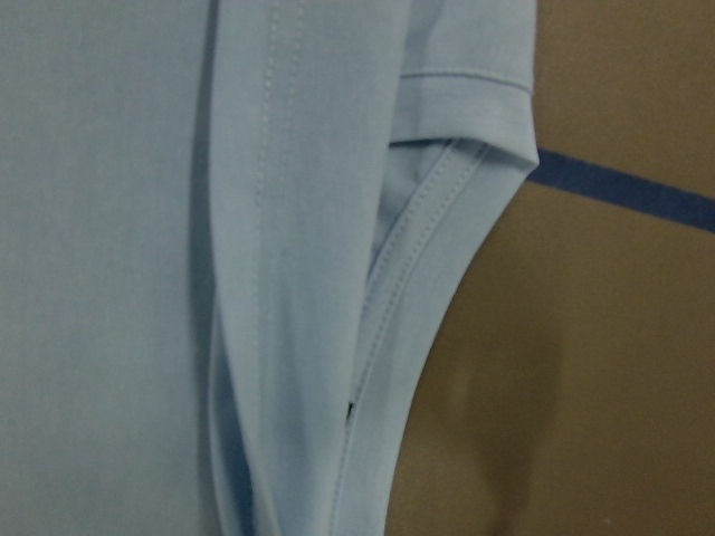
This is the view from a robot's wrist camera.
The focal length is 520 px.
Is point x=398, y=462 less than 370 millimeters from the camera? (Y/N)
Y
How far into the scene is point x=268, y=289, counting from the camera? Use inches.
5
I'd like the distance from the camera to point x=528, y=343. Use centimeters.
15
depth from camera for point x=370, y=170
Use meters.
0.13
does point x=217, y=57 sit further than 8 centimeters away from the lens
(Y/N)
Y
